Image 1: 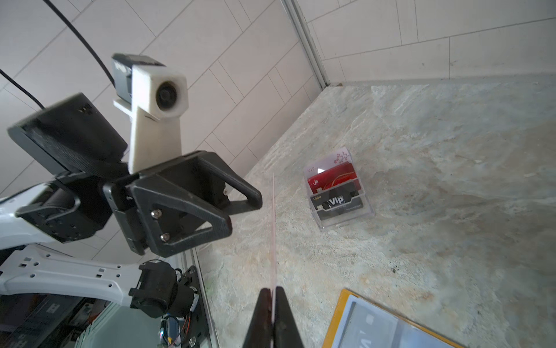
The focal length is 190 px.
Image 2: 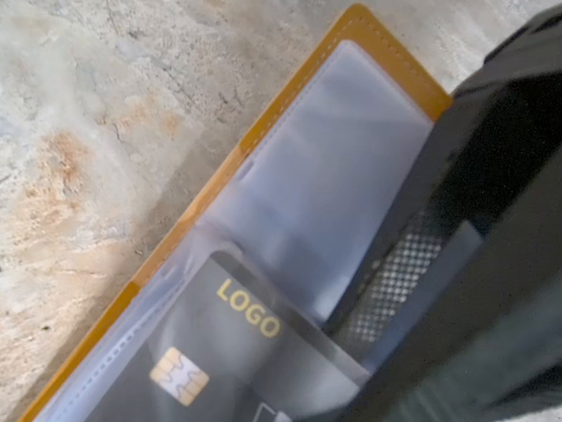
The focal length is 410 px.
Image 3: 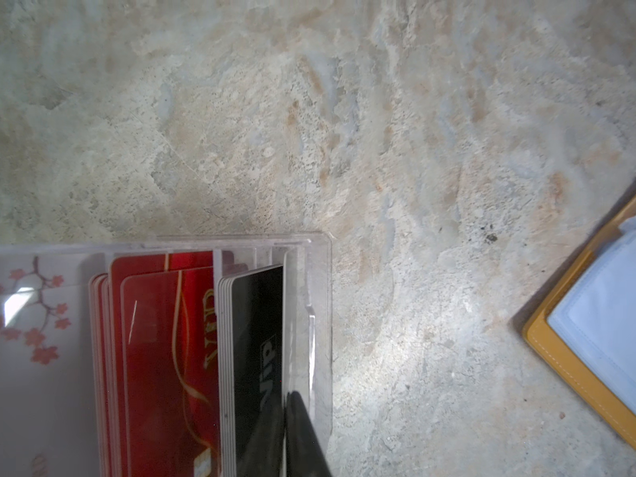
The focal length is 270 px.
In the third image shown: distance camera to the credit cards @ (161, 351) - 0.082 meters
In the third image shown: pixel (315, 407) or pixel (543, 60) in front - Pixel (315, 407)
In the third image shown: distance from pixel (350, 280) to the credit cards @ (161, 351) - 0.098 meters
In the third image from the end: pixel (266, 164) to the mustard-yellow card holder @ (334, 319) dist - 0.465 meters
